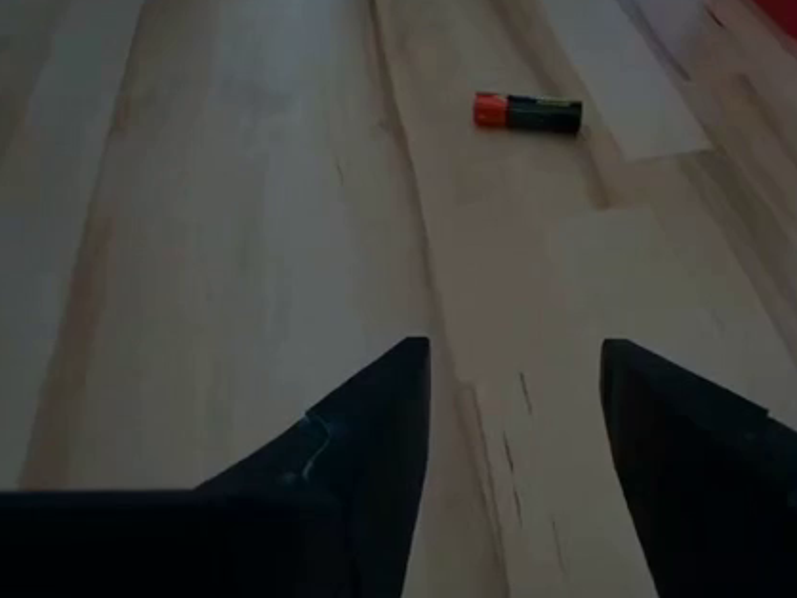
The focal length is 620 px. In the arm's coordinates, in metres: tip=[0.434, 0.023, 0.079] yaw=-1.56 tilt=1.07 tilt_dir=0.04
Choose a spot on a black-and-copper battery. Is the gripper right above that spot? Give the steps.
Black-and-copper battery: at (500, 111)
Spot straight below the gripper: (511, 522)
Offset right in the image ≈ 0.004 m
Offset up in the image ≈ 0.176 m
Image right, in the arm's axes = (cos(yaw), sin(yaw)) = (cos(-1.56), sin(-1.56)) = (0.011, -1.000)
Image up, in the arm's axes = (-sin(yaw), cos(yaw)) = (1.000, 0.011)
Move = offset right · image right + offset up · image up = 0.004 · (0.011, -1.000) + 0.176 · (1.000, 0.011) = (0.176, -0.002) m
Goal = tip + move = (0.434, 0.023) + (0.176, -0.002) = (0.610, 0.021) m
Distance to move = √(0.176² + (-0.002)²) = 0.176 m
Lined up (within 0.02 m)? 0.176 ≥ 0.02, so no
